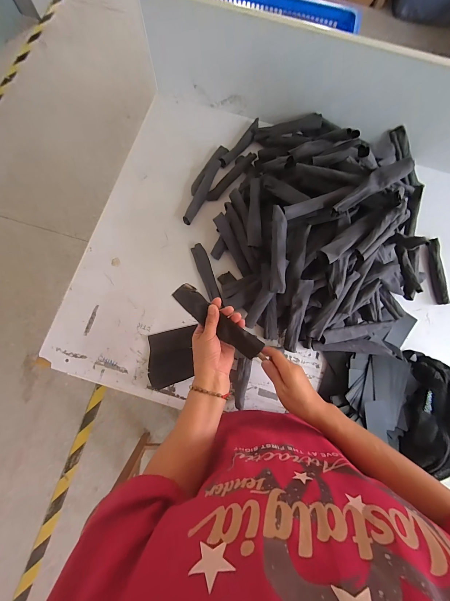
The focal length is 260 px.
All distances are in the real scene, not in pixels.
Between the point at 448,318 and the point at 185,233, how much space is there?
0.76 metres

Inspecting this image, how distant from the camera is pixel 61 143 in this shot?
171.0cm

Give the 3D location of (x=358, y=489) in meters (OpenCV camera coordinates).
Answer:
(0.137, 0.195, 0.269)

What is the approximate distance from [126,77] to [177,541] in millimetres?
2471

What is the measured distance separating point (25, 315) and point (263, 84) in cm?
162.0

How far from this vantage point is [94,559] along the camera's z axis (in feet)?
0.83

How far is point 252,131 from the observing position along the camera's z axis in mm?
776

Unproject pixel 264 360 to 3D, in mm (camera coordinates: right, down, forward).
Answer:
(70, 107, 464)

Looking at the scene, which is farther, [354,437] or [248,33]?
[248,33]

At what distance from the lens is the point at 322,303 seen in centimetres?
59.2

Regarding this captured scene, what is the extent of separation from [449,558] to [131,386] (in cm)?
59.3

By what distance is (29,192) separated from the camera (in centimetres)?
159.5

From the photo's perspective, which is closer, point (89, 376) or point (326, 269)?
point (326, 269)

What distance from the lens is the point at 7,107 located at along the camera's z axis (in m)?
1.76

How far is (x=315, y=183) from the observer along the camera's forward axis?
59.5 centimetres

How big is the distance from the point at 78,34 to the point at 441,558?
2996mm

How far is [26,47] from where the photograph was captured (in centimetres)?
186.2

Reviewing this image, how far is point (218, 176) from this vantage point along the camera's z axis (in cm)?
76.2

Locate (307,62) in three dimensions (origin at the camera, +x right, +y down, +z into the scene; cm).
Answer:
(22.6, -65.3, 71.6)

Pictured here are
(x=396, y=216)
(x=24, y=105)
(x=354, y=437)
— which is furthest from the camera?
(x=24, y=105)

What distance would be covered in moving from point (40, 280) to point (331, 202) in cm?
162.0

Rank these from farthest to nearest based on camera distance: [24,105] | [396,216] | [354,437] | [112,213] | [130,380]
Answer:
[24,105]
[112,213]
[130,380]
[396,216]
[354,437]

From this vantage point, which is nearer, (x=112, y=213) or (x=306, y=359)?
(x=306, y=359)
